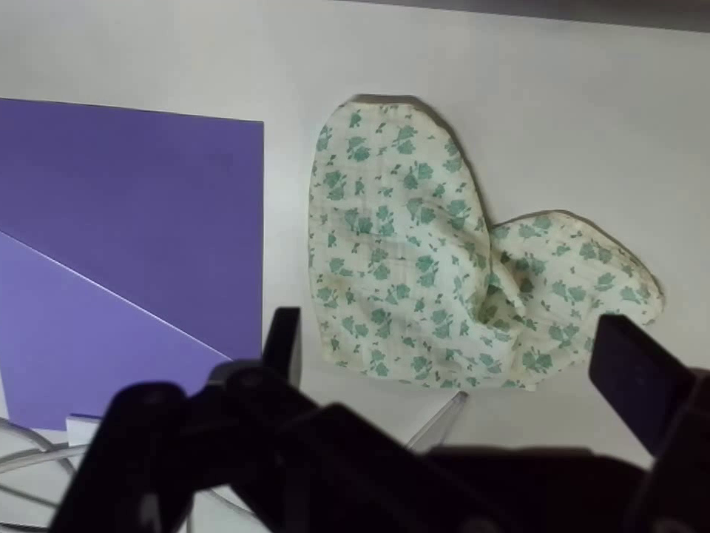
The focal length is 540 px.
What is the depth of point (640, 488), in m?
0.077
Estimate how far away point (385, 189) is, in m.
0.447
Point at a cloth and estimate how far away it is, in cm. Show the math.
Position in the image: (401, 244)
Edge pixels: (309, 184), (567, 367)
Apparent size = sqrt((567 - 309)^2 + (367 - 184)^2) = 316 px
Real size ≈ 28.3 cm
Depth = focal length * real size / apparent size = 540 * 28.3 / 316 = 48.4 cm
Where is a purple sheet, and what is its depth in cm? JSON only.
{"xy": [116, 193], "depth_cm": 46.3}
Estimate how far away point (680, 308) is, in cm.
48.1
